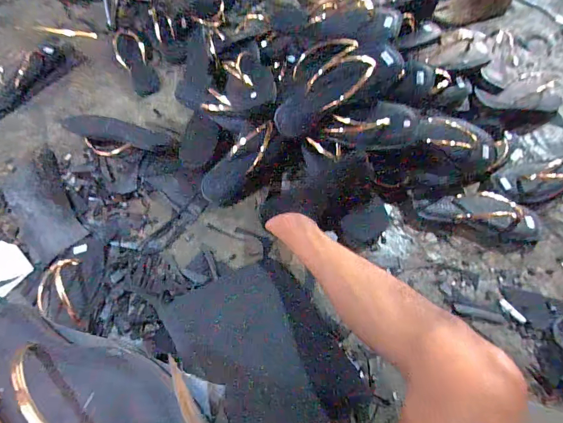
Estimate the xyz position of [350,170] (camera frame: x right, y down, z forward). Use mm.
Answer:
(132, -79, 685)

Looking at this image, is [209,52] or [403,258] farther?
[209,52]

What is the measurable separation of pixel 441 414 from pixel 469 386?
0.044 metres

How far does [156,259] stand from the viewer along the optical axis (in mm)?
640

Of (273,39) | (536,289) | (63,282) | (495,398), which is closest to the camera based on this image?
(495,398)

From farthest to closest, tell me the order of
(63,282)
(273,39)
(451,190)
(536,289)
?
1. (273,39)
2. (451,190)
3. (536,289)
4. (63,282)

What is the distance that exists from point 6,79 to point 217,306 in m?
0.790

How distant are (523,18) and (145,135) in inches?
43.25

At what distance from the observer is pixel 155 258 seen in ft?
2.102

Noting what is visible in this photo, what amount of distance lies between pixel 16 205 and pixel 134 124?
29.7cm

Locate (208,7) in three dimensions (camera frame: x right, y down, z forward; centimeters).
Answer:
(-19.8, -55.1, 94.3)

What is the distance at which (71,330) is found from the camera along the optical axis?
0.562m

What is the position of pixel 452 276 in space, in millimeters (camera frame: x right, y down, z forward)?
(311, 118, 653)

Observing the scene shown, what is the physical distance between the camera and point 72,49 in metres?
0.909

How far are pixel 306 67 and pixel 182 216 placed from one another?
37.3 centimetres

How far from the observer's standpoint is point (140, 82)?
34.15 inches

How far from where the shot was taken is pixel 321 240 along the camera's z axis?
1.884 feet

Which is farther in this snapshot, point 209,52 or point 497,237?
point 209,52

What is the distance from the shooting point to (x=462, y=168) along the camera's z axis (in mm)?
714

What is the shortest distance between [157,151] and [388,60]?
49.2cm

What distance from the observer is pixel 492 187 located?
73.9 cm

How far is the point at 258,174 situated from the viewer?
0.687 meters

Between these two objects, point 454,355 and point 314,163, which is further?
point 314,163
